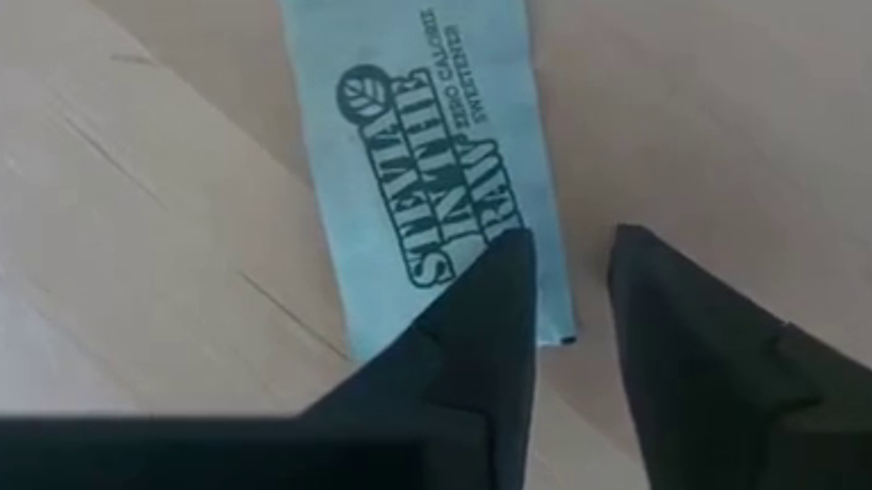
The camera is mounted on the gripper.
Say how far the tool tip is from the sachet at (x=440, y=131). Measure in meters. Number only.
0.031
